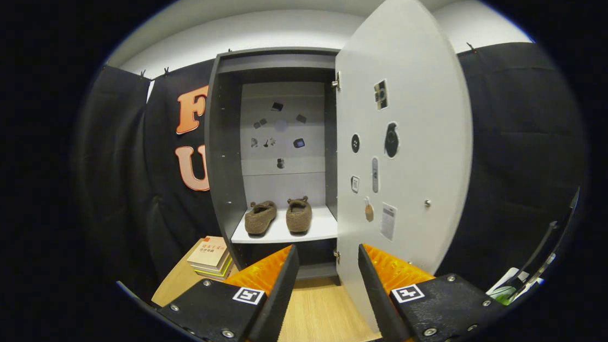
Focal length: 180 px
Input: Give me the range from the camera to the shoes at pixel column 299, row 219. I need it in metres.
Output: 0.51 metres
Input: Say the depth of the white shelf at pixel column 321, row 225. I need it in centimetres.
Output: 55 centimetres
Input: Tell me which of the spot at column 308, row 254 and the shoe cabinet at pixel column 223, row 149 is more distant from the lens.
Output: The spot at column 308, row 254
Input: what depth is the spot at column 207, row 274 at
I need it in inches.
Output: 22 inches
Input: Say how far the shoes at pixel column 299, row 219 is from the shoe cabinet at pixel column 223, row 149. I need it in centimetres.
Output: 33 centimetres
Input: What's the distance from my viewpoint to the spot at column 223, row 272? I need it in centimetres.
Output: 58 centimetres
